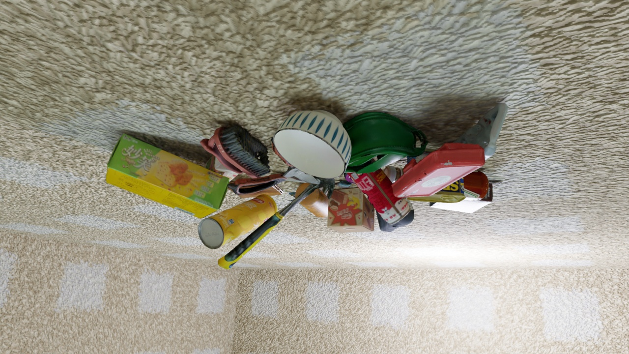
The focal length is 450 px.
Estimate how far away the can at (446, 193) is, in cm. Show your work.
Opposite edges: (407, 197), (465, 197)
Real span ≈ 10.4 cm
Span in pixels = 465 − 407 = 58 px
Depth = focal length × real span / span in pixels = 450 × 10.4 / 58 = 80.7 cm
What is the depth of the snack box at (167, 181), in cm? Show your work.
Opposite edges: (110, 155), (222, 202)
Real span ≈ 23.5 cm
Span in pixels = √((222 − 110)² + (202 − 155)²) = 121 px
Depth = focal length × real span / span in pixels = 450 × 23.5 / 121 = 87.4 cm
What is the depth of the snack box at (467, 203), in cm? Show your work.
Opposite edges: (430, 207), (492, 186)
Real span ≈ 14.6 cm
Span in pixels = √((492 − 430)² + (207 − 186)²) = 65 px
Depth = focal length × real span / span in pixels = 450 × 14.6 / 65 = 101.1 cm
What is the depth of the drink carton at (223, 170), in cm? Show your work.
Opposite edges: (208, 160), (234, 177)
Real span ≈ 6.3 cm
Span in pixels = √((234 − 208)² + (177 − 160)²) = 31 px
Depth = focal length × real span / span in pixels = 450 × 6.3 / 31 = 91.5 cm
